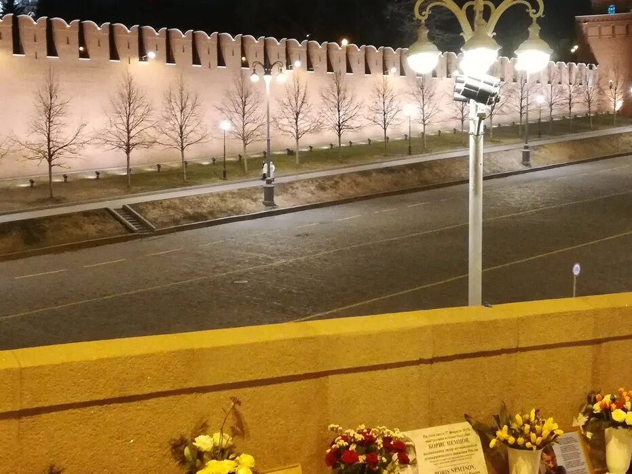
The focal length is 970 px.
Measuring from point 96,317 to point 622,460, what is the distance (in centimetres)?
1225

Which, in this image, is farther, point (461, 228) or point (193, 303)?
point (461, 228)

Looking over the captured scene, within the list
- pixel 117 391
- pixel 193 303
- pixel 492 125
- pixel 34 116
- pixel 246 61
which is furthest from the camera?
pixel 492 125

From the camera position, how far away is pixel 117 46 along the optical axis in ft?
112

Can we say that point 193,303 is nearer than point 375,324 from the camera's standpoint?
No

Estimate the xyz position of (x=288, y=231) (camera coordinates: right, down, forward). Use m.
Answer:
(-0.72, -0.16, 25.18)

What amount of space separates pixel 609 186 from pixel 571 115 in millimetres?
22638

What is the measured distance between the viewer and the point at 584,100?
179 feet

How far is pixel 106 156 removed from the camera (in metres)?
34.1

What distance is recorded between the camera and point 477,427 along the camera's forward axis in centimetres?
547

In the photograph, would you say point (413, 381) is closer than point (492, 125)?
Yes

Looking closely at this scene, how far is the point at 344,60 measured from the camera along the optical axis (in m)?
41.4

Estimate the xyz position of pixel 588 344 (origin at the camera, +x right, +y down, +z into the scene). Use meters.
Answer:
(1.62, 0.64, 5.84)

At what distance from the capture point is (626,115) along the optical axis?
183 feet

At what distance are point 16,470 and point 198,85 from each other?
32788 millimetres

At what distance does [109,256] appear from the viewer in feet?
73.2

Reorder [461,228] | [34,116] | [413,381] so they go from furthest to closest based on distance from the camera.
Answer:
[34,116] > [461,228] > [413,381]

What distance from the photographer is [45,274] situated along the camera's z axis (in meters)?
20.4

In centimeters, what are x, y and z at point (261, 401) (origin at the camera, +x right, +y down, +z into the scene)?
(-27, 81, 485)

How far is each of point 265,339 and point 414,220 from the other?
21.6m

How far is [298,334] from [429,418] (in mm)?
973

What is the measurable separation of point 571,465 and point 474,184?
8.53 ft

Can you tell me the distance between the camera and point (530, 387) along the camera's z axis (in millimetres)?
5677
